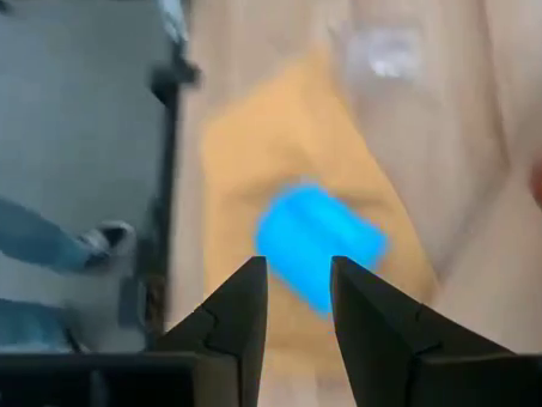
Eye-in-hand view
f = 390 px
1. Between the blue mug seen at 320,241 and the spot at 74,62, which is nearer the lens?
blue mug seen at 320,241
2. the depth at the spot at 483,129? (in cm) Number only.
37.9
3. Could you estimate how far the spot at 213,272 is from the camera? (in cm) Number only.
37.5
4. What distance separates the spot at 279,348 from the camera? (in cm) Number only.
34.1
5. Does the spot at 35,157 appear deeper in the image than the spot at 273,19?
Yes
